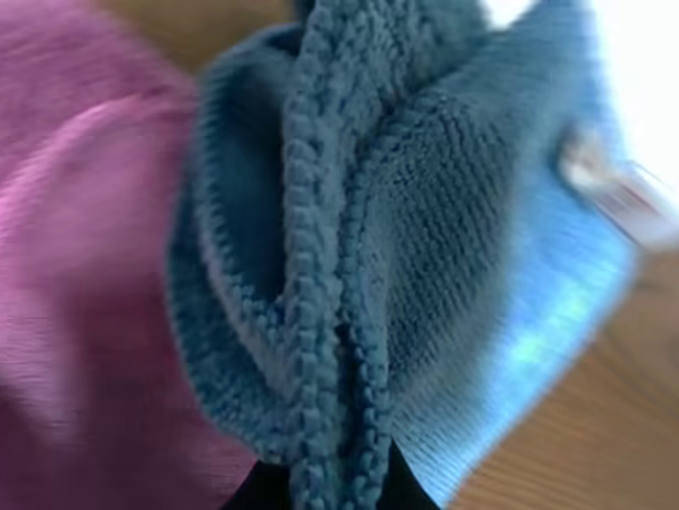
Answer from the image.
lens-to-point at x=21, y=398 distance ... 6.3 inches
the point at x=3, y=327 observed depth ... 6.3 inches
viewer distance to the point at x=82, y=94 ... 7.0 inches
